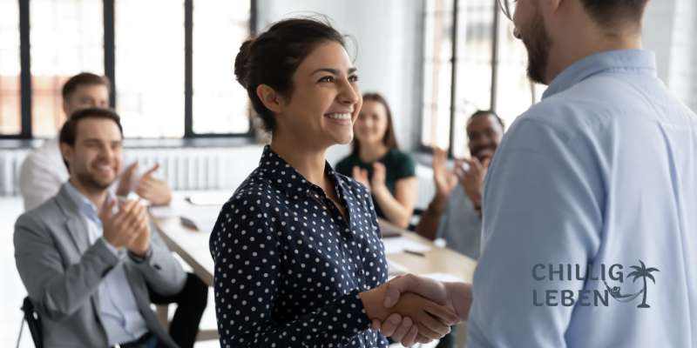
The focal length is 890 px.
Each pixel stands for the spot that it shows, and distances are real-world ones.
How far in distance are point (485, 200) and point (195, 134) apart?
8.37 m

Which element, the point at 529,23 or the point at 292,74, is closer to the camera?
the point at 529,23

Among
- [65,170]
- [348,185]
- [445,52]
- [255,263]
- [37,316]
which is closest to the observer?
[255,263]

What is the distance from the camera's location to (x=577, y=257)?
3.56ft

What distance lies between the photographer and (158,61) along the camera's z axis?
29.9ft

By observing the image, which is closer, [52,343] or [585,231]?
[585,231]

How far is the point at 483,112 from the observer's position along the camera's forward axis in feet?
13.6

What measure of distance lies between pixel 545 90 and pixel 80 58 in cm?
829

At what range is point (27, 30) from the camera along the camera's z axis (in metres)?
8.60

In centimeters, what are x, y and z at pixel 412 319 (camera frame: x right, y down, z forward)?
(12, 27, 164)

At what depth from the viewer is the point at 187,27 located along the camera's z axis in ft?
29.9

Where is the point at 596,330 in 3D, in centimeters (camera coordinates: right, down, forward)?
(31, 20, 113)

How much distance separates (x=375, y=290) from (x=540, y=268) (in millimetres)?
539

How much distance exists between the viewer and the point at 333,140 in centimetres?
176

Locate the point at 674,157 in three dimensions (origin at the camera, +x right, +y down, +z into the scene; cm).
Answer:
(42, -2, 115)

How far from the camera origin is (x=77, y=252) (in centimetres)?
298

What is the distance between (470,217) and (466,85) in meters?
4.31

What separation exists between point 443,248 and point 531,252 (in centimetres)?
256

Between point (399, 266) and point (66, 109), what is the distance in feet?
7.19

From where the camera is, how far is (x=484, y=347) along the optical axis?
1.11 metres

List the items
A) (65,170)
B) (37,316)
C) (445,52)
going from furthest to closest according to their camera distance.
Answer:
(445,52) → (65,170) → (37,316)

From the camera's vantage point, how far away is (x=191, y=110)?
9250 mm

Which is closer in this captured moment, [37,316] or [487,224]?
[487,224]
